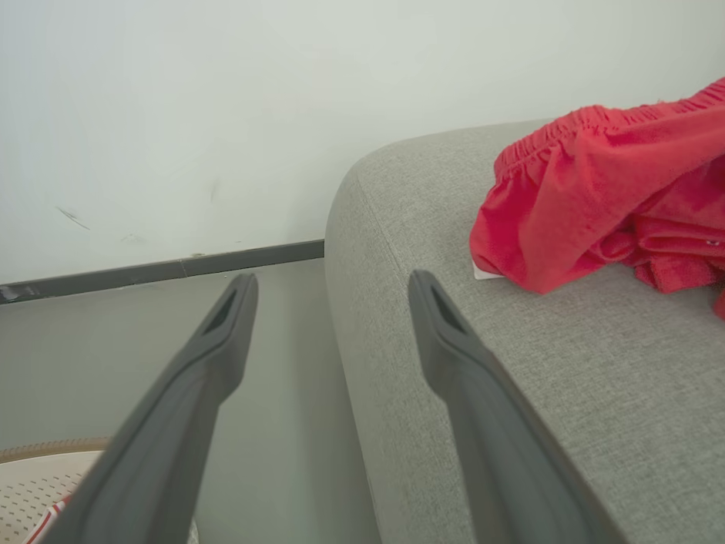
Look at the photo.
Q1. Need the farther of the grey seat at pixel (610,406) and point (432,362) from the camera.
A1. the grey seat at pixel (610,406)

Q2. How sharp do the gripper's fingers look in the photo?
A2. Slightly blurry

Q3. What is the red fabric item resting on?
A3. The grey upholstered seat

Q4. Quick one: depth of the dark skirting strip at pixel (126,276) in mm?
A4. approximately 755 mm

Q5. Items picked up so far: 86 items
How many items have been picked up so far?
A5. So far, 86 items have been picked up.

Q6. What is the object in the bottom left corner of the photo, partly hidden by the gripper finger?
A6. It is a pale, perforated container with a tan rim, only partly in view.

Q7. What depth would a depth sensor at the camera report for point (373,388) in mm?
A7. approximately 300 mm

